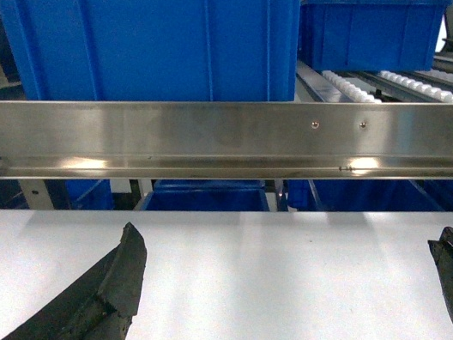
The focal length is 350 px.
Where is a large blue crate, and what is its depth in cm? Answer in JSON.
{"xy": [151, 31], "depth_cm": 37.7}
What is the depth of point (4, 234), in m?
0.471
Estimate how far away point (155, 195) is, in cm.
105.5
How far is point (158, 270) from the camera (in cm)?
42.5
